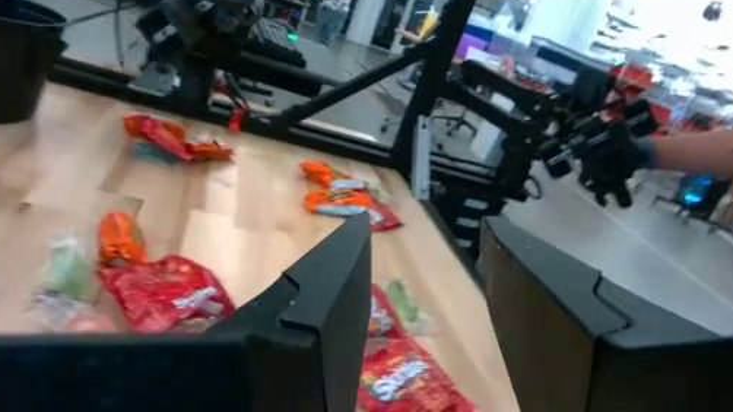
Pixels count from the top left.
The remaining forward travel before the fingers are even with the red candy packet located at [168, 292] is 17.6 cm.
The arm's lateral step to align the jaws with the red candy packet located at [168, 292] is 16.1 cm left.
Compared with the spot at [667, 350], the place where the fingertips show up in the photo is higher.
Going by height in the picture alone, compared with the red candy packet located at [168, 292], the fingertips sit higher.
